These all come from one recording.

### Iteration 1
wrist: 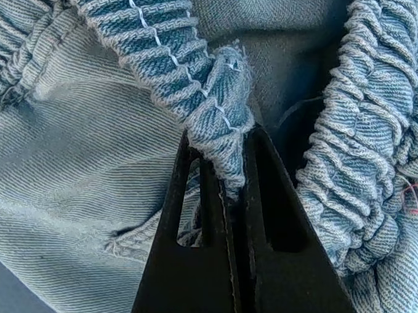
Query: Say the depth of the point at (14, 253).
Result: about 16 cm

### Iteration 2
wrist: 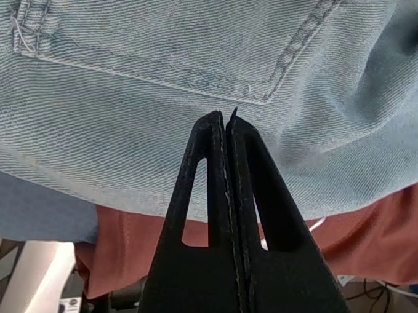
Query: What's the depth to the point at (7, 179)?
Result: about 22 cm
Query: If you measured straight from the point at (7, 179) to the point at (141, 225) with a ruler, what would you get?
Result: about 8 cm
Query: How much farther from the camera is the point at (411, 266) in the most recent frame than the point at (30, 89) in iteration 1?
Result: 25 cm
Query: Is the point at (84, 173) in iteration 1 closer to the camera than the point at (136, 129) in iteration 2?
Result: yes
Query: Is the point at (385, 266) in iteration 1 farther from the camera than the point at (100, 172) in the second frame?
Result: no
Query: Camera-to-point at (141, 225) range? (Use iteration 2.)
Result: about 26 cm
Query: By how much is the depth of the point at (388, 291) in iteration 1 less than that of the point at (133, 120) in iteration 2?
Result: 3 cm
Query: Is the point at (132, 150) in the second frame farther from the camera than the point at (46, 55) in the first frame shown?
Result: yes
